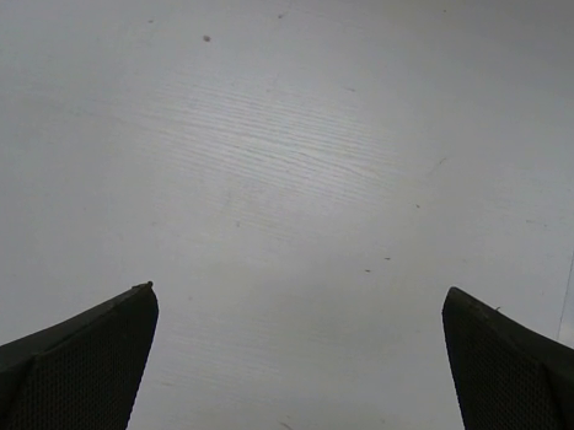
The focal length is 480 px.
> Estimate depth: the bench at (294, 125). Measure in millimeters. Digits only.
460
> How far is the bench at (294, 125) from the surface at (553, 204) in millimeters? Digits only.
259
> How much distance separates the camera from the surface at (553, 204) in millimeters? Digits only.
444
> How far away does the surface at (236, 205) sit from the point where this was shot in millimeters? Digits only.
454
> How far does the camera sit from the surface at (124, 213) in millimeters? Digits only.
457
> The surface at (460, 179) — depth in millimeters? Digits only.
449
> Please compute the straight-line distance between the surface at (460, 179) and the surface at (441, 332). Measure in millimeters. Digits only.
145
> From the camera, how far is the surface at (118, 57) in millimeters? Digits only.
472
